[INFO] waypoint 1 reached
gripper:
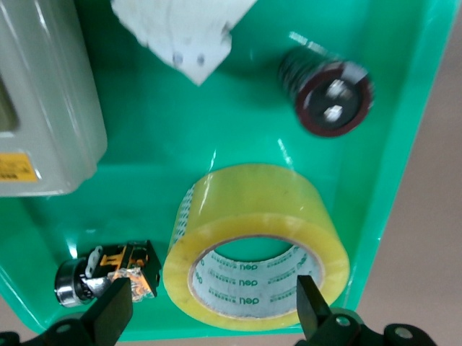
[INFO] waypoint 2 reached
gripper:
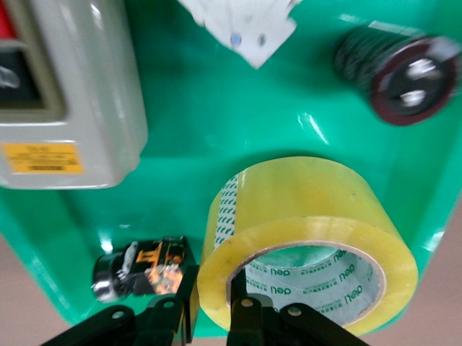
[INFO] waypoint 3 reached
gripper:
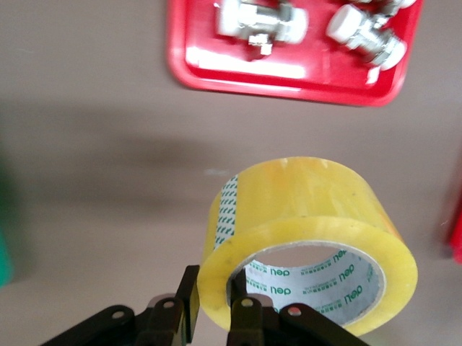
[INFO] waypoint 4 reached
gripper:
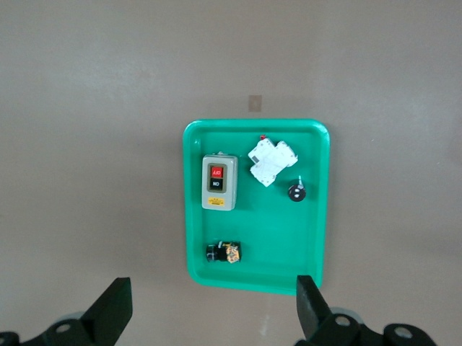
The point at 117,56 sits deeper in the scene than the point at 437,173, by 80 mm.
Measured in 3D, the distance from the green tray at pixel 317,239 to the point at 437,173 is 225 mm.
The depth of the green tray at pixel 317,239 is 497 mm.
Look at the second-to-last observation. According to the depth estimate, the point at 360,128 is 444 mm from the camera.
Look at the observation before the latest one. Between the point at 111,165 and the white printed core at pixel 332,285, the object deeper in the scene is the point at 111,165.
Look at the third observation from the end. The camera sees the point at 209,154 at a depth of 167 mm.
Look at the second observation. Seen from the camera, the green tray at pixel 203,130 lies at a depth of 159 mm.
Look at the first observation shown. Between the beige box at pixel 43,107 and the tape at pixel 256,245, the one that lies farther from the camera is the tape.
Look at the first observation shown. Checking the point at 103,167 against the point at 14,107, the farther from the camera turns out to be the point at 103,167.
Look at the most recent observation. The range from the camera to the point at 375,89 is 459 mm.
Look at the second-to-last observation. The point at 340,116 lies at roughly 430 mm from the camera.
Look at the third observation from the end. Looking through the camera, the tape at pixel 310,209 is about 117 mm away.
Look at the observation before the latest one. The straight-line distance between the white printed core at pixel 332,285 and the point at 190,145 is 274 mm.
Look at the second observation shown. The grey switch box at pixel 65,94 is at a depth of 99 mm.
